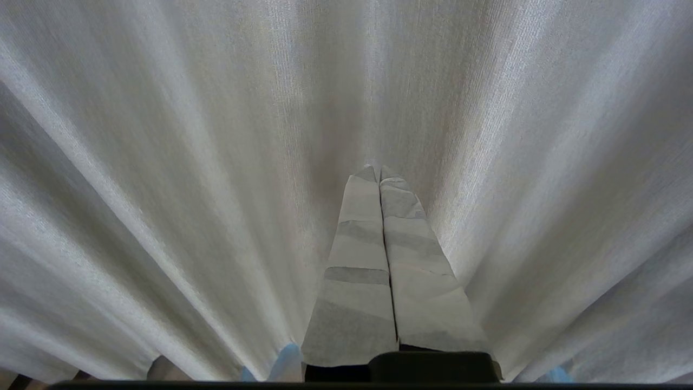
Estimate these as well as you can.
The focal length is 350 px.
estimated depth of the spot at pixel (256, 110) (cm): 33
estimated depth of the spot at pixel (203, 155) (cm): 40
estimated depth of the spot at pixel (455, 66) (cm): 28
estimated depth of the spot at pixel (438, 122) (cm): 32
